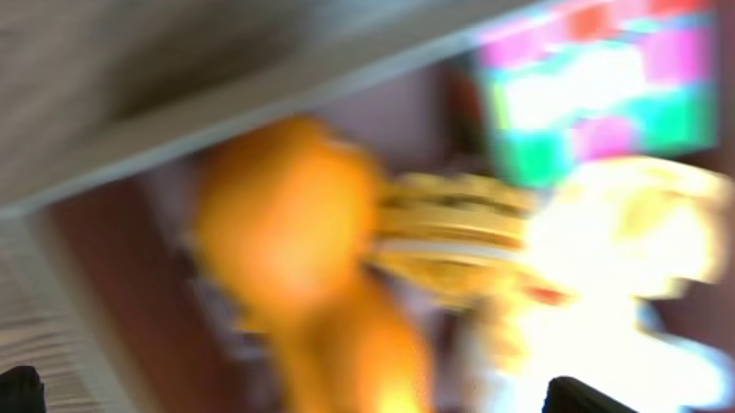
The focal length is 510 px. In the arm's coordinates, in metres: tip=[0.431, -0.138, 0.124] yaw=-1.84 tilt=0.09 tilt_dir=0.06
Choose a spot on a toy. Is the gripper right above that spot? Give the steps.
Toy: at (291, 184)
Going straight down, the gripper lands at: (299, 240)
Gap right in the image: about -0.003 m
Gap up in the image: about 0.017 m
Image right, in the arm's axes = (cos(yaw), sin(yaw)) = (cos(-1.84), sin(-1.84)) = (-0.266, -0.964)
Image up, in the arm's axes = (-sin(yaw), cos(yaw)) = (0.964, -0.266)
Move = gap right * image right + gap up * image up = -0.003 * (-0.266, -0.964) + 0.017 * (0.964, -0.266) = (0.017, -0.002) m
Goal = tip + move = (0.431, -0.138) + (0.017, -0.002) = (0.448, -0.140) m
Length of the move = sqrt(0.017^2 + (-0.002)^2) = 0.017 m
Lined up (within 0.02 m)? 0.017 < 0.02, so yes
